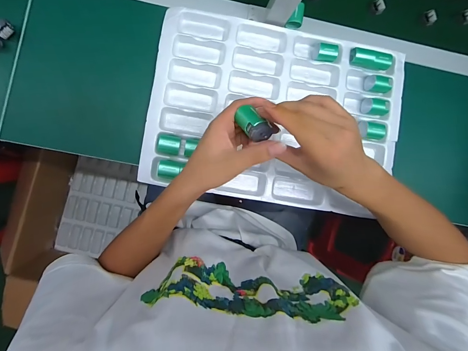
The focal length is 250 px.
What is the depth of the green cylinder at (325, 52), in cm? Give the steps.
Edges: (312, 52), (339, 52)
Actual span ≈ 5.0 cm
Span in pixels = 339 - 312 = 27 px
Distance = focal length · actual span / span in pixels = 250 · 5.0 / 27 = 46.3 cm
